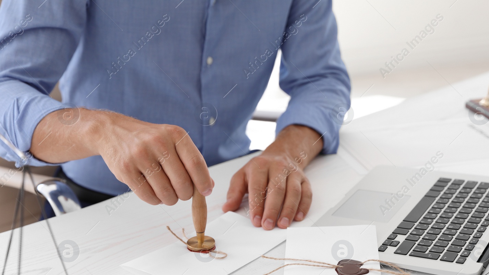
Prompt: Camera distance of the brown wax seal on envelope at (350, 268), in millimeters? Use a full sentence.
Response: The brown wax seal on envelope at (350, 268) lies at roughly 840 mm from the camera.

